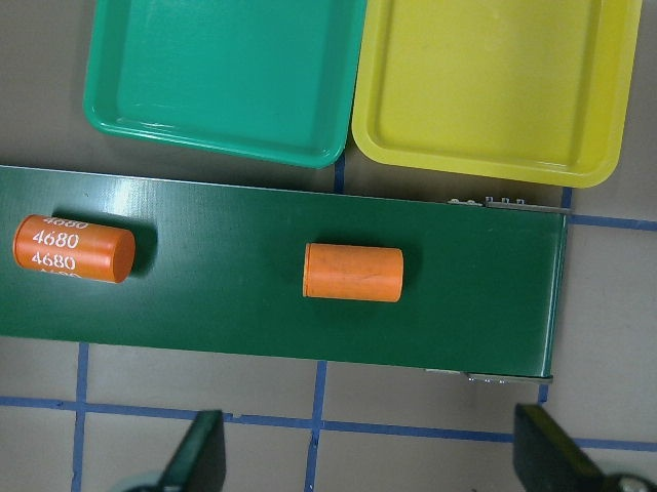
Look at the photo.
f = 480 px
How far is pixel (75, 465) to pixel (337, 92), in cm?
Roughly 48 cm in a straight line.

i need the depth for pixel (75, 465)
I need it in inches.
The depth is 20 in.

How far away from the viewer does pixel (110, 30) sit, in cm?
45 cm.

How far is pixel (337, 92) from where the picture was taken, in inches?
It's roughly 18 in from the lens.

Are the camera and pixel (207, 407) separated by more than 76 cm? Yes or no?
No

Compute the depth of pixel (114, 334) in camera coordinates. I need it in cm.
It's about 43 cm away.

